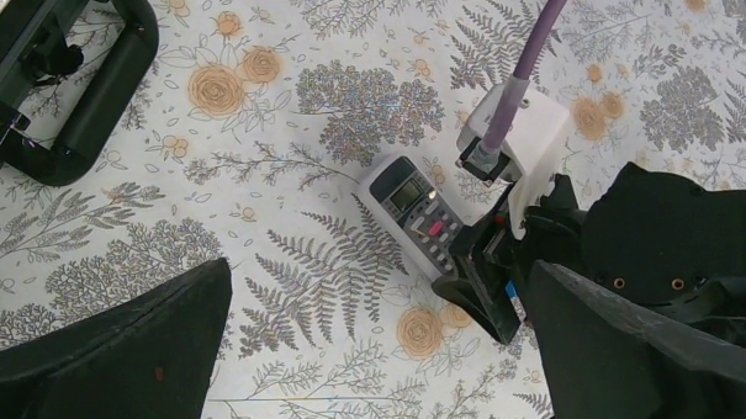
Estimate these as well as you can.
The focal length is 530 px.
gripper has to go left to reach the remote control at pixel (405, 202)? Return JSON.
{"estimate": false}
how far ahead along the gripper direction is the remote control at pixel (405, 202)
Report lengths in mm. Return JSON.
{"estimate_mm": 186}
